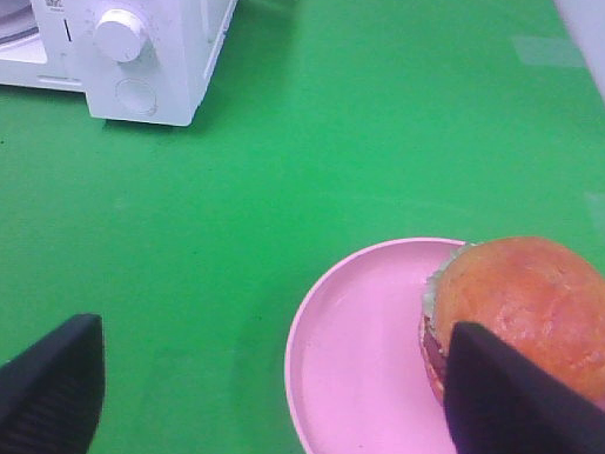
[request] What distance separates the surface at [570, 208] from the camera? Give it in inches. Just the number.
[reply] 19.4
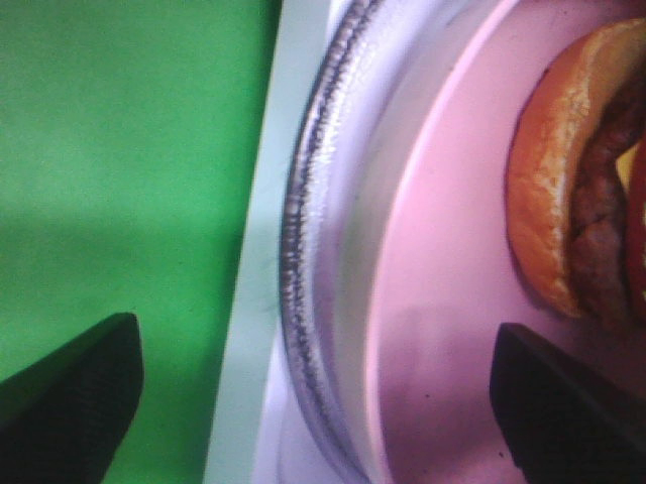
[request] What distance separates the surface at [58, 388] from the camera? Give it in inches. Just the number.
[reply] 3.2
